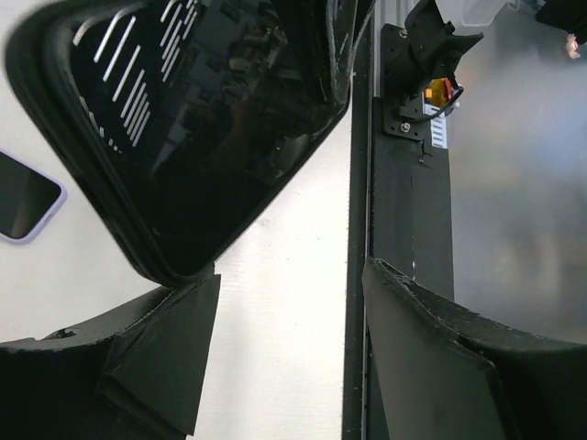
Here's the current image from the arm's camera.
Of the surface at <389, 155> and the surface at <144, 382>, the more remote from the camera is the surface at <389, 155>.
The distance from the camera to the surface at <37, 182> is 38.5 centimetres.
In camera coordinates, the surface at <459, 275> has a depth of 51.4 centimetres.
